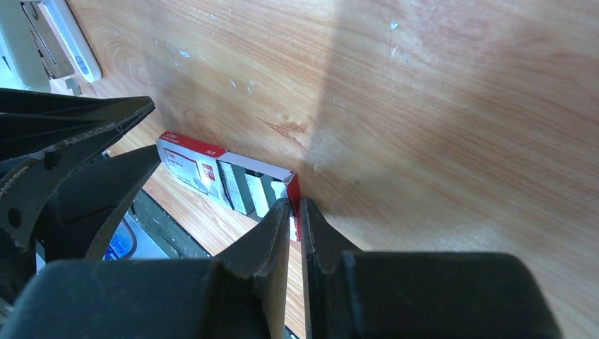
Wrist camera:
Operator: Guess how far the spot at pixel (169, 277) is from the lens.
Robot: 33 mm
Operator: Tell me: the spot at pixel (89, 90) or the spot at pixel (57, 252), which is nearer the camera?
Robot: the spot at pixel (57, 252)
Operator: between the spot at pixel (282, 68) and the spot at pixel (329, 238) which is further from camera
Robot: the spot at pixel (282, 68)
